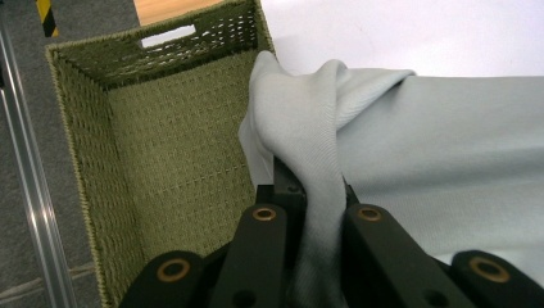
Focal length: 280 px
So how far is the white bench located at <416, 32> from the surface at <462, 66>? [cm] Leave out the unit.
9.6

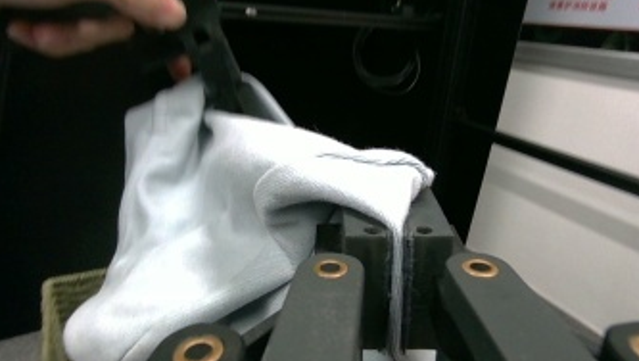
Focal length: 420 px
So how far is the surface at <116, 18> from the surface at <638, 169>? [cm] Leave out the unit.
142.6

